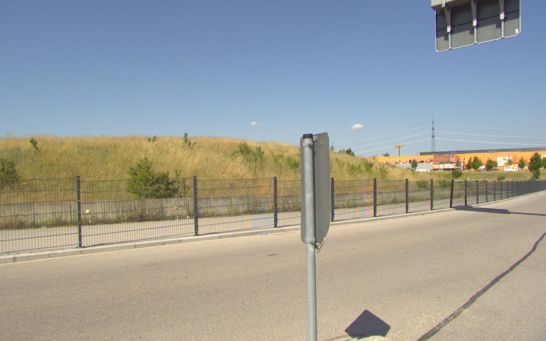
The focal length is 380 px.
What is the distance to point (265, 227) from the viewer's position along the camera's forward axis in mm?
9989

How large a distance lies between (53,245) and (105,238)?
122 centimetres

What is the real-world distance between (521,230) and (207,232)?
892 centimetres

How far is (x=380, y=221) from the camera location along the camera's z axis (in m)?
12.8

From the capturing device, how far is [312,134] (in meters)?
2.60

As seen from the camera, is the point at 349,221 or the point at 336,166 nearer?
the point at 349,221

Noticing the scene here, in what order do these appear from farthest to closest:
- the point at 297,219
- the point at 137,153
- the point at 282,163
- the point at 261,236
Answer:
1. the point at 282,163
2. the point at 137,153
3. the point at 297,219
4. the point at 261,236

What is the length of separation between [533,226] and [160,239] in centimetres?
1160

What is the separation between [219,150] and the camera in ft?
91.3

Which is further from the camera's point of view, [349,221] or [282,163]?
[282,163]

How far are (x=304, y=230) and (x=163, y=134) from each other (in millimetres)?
27698

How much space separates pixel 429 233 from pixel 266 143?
26.2 metres

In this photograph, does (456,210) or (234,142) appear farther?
(234,142)

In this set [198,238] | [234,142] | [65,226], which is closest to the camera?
[198,238]

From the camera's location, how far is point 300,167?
29.4 meters

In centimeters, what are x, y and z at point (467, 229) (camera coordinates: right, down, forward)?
(544, 162, 1141)

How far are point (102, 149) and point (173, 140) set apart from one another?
9.19m

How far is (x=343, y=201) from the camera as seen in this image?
20725 mm

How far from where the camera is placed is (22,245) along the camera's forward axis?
290 inches

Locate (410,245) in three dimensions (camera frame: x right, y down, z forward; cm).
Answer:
(292, 156, 853)

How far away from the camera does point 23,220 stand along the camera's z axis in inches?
413

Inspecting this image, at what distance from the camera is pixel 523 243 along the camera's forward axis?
937 centimetres

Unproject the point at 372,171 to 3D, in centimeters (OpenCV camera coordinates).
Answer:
(1003, 13, 4017)
